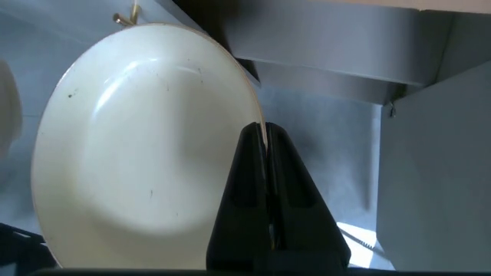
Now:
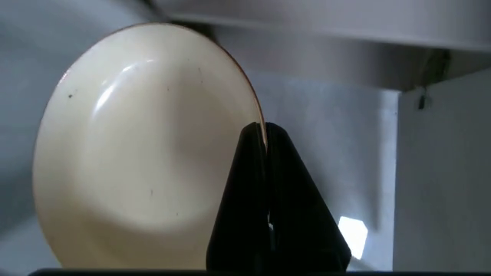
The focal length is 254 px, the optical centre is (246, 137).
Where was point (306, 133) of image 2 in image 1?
[314, 135]
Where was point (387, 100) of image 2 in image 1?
[375, 112]
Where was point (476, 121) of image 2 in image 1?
[411, 122]
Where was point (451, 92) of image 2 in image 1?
[404, 105]
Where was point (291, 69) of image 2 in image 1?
[303, 87]
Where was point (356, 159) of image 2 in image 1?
[351, 156]
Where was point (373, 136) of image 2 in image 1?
[364, 138]
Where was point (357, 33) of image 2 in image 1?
[339, 71]
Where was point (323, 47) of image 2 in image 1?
[326, 72]
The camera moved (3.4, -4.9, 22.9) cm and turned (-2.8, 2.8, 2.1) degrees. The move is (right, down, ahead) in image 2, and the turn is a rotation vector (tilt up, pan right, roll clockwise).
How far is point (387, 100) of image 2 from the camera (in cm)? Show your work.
In image 1: (375, 112)
Lens distortion: small
With the camera's turn undone = (375, 112) rotated by (2.8, -2.8, -2.1) degrees = (359, 96)
Shift in x = 359 - 387 = -28 px
Pixels from centre = 359 - 246 = 113 px
Depth = (focal length * move right - pixels from centre * move ahead) / shift = (254 * 3.4 - 113 * 22.9) / (-28) = (863.6 - 2587.7) / (-28) = -1724.1 / (-28) = 61.6 cm
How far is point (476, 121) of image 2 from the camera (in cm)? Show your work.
In image 1: (411, 122)
Lens distortion: small
With the camera's turn undone = (411, 122) rotated by (2.8, -2.8, -2.1) degrees = (394, 104)
Shift in x = 394 - 476 = -82 px
Pixels from centre = 394 - 246 = 148 px
Depth = (focal length * move right - pixels from centre * move ahead) / shift = (254 * 3.4 - 148 * 22.9) / (-82) = (863.6 - 3389.2) / (-82) = -2525.6 / (-82) = 30.8 cm
